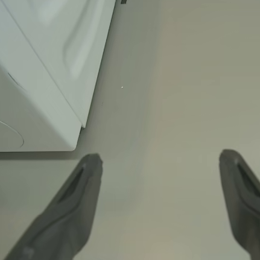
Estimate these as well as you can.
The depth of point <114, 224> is 36.8 centimeters.
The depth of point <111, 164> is 41.4 centimeters.
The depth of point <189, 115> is 41.9 centimeters.
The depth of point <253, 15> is 48.3 centimeters.
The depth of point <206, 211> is 34.4 centimeters.
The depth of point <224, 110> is 40.6 centimeters.
